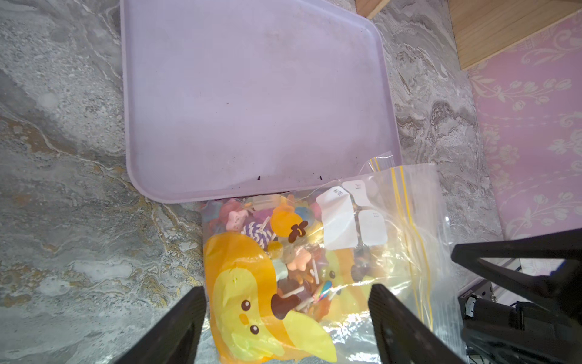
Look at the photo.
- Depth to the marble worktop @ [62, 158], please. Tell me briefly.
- The camera is separated from the marble worktop @ [62, 158] by 16 centimeters.
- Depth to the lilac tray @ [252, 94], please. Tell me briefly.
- The camera is separated from the lilac tray @ [252, 94] by 25 centimeters.
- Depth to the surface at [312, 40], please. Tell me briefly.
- The camera is separated from the surface at [312, 40] by 30 centimeters.
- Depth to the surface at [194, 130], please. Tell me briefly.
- The camera is separated from the surface at [194, 130] by 21 centimeters.
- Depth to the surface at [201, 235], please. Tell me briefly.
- The camera is separated from the surface at [201, 235] by 20 centimeters.
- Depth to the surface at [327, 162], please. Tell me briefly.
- The camera is separated from the surface at [327, 162] by 29 centimeters.
